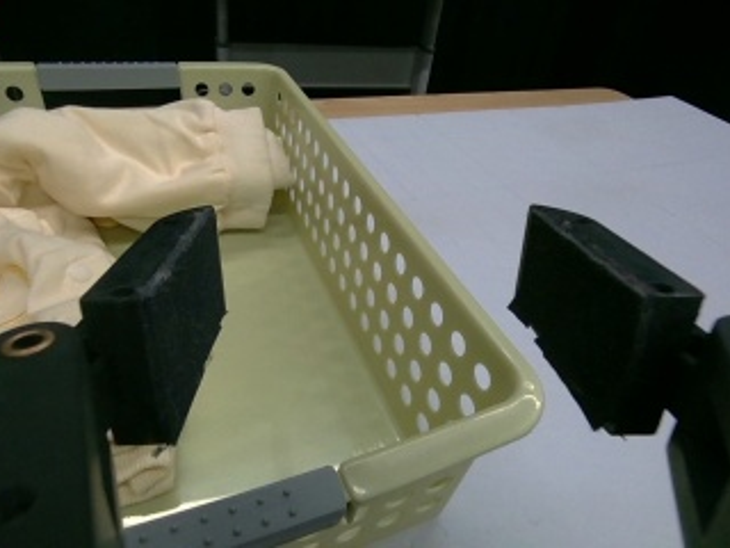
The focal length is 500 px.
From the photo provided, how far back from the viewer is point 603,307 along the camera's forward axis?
0.276ft

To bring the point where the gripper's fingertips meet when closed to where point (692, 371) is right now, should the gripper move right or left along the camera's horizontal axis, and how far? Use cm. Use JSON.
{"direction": "right", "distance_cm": 4.8}

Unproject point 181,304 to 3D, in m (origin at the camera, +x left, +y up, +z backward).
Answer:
(0.031, -0.005, -0.083)

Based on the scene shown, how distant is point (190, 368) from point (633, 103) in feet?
2.357

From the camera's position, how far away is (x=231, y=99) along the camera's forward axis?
0.327 metres

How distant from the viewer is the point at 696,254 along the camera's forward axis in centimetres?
37.8

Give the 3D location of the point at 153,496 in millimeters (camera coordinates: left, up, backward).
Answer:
(79, -83, -181)

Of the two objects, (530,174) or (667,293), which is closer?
(667,293)

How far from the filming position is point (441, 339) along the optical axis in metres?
0.181

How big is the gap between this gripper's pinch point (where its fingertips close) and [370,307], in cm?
12.5

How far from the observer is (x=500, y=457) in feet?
0.717

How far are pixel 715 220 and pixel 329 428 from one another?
0.393 metres

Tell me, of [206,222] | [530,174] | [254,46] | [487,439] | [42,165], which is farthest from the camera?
[254,46]

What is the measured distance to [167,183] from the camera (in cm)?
27.1

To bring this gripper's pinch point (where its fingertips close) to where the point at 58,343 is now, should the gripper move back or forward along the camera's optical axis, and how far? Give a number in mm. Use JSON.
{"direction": "back", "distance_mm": 40}

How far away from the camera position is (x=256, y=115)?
1.029 feet

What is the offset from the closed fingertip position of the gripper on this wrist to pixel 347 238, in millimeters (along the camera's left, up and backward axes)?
(10, 13, -138)

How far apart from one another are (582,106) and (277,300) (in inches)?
20.29

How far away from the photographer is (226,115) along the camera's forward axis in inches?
12.08

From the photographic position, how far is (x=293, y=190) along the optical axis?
319mm

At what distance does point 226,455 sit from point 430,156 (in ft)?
1.068

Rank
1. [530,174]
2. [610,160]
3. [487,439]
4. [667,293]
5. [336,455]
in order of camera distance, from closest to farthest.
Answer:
[667,293] → [487,439] → [336,455] → [530,174] → [610,160]

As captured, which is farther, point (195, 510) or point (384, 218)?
point (384, 218)

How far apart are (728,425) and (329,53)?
182.6cm

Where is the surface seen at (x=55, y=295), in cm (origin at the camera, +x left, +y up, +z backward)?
(11.8, -0.8, -18.3)

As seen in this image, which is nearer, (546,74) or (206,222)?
(206,222)

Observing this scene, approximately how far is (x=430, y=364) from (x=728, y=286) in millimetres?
282
